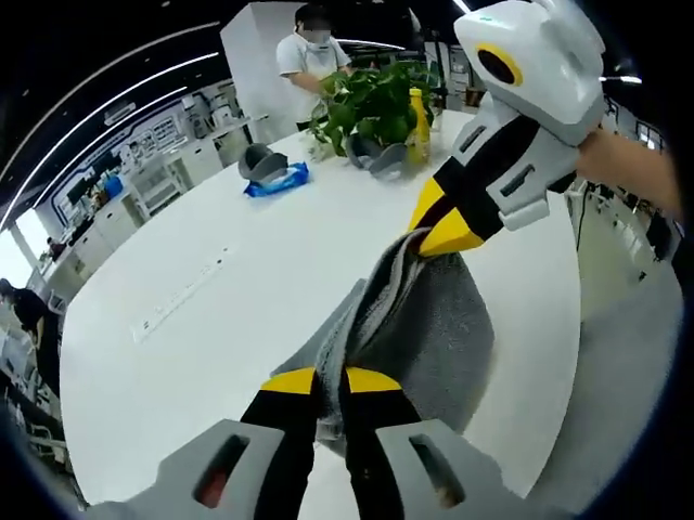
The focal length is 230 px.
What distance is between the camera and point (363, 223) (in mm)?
406

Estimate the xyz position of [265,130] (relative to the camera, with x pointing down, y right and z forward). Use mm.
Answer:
(-1947, -1082, 2836)

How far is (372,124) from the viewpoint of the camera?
0.50 m

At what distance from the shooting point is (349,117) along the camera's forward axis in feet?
1.65

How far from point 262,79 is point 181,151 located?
1.45m

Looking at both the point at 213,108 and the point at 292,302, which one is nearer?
the point at 292,302

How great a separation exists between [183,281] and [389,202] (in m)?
0.44

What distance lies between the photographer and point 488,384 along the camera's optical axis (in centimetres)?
18.4

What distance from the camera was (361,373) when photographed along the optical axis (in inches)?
3.88

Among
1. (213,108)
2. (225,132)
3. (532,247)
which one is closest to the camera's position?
(532,247)

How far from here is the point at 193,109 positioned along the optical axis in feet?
13.84

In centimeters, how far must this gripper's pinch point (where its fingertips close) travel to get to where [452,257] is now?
12.2

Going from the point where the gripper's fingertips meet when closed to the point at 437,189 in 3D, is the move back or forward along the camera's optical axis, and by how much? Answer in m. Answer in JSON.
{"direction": "forward", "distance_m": 0.023}

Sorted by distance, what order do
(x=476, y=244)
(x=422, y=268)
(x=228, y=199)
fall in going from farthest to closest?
1. (x=228, y=199)
2. (x=422, y=268)
3. (x=476, y=244)

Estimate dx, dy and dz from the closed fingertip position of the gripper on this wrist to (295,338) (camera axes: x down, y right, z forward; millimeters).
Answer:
(41, -51, 143)

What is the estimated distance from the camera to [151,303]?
1.146 feet

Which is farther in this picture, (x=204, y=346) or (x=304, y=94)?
(x=304, y=94)

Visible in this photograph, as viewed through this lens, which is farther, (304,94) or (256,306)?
(304,94)

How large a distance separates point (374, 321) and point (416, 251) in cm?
6.3

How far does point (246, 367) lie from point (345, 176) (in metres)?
0.49

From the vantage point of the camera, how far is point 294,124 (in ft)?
8.04

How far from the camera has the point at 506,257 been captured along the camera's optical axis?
0.975 feet

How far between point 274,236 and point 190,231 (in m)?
0.29

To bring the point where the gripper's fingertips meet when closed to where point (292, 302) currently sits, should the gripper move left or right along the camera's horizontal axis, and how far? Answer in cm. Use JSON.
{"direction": "left", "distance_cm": 6.2}

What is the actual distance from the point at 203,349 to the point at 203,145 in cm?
256.7

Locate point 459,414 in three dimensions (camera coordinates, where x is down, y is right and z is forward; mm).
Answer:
(146, 116, 164)

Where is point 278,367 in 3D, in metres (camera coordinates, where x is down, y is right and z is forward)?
(0.112, -0.066, 0.224)
